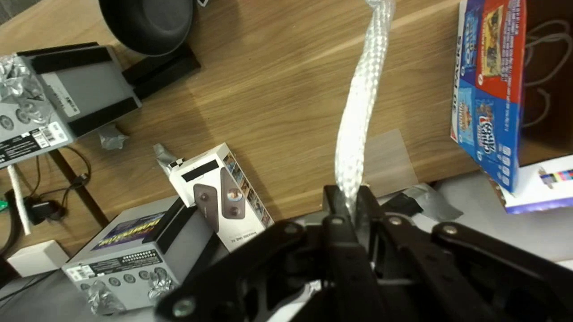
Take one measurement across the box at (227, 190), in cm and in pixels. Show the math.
Actual size ≈ 12.2 cm
Edge pixels: (199, 209), (246, 178)
Apparent size = √((246 − 199)² + (209 − 178)²) = 56 px
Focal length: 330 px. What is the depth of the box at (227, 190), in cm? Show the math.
Depth = focal length × actual size ÷ apparent size = 330 × 12.2 ÷ 56 = 71.9 cm
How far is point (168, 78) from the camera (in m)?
0.639
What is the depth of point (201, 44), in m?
0.618
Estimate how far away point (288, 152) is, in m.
0.692
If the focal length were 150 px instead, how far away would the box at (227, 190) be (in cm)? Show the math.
Depth = focal length × actual size ÷ apparent size = 150 × 12.2 ÷ 56 = 32.7 cm
